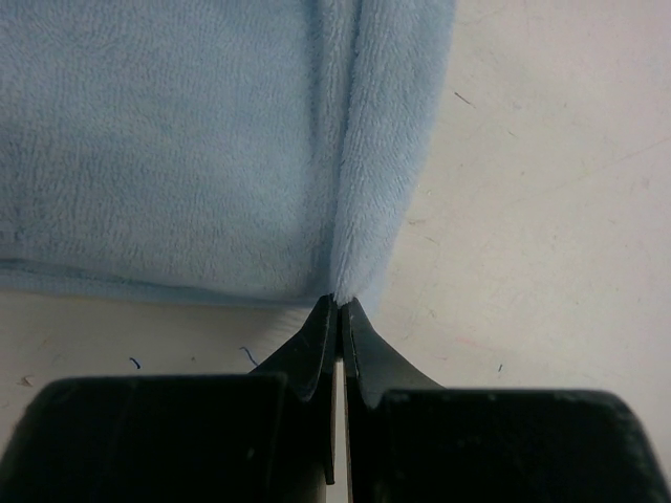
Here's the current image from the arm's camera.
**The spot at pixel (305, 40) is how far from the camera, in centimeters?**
Roughly 14.5 cm from the viewpoint.

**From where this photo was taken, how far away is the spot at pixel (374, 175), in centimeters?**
Looks like 15.3 cm.

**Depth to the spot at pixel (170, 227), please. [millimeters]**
I'd say 138 mm.

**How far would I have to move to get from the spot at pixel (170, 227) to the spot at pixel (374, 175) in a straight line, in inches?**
Somewhere around 2.9 in.

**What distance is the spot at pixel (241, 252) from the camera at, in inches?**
I'd say 5.9 in.

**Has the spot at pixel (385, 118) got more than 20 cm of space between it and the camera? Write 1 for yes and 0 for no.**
0

